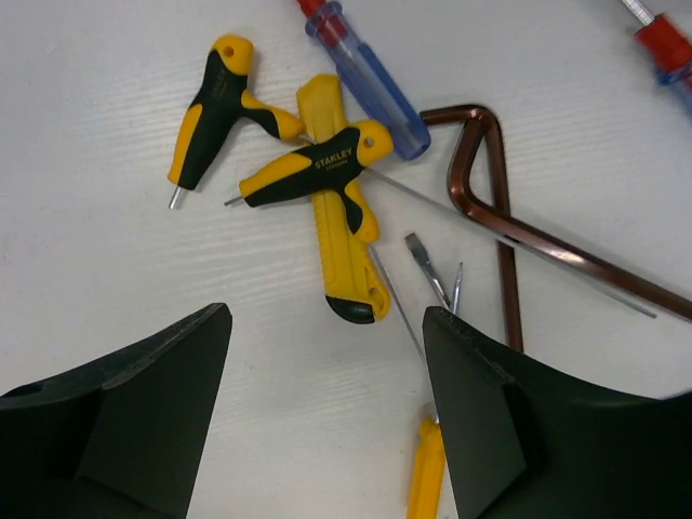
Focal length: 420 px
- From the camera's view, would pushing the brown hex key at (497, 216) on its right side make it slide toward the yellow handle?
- Yes
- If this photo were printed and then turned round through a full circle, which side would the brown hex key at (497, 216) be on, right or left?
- Right
